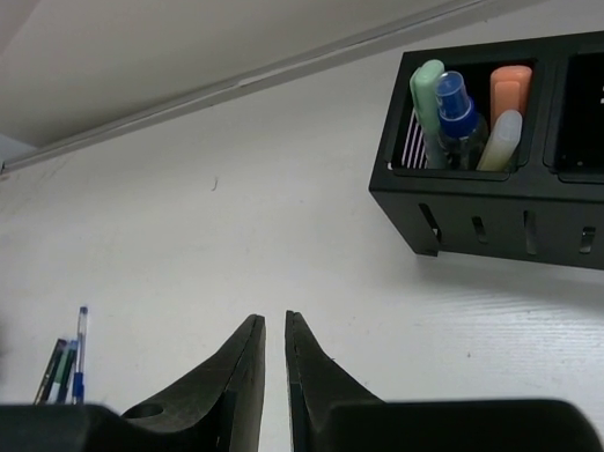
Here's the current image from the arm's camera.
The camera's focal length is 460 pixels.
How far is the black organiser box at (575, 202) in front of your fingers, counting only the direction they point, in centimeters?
About 9.4 cm, forward only.
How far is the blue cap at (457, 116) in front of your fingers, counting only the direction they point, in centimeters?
About 16.4 cm, forward only.
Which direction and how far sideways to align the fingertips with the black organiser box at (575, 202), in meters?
About 0.153 m to the right.
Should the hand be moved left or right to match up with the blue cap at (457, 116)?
Right, I think.
